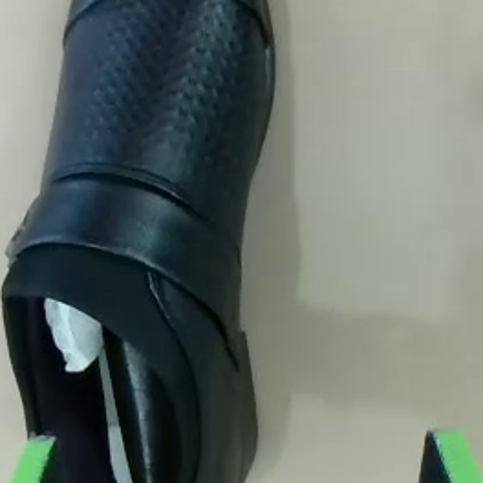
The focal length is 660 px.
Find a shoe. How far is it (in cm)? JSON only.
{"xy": [130, 233], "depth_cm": 19.3}
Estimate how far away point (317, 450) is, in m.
0.275
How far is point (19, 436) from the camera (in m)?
0.330
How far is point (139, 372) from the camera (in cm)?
21.2
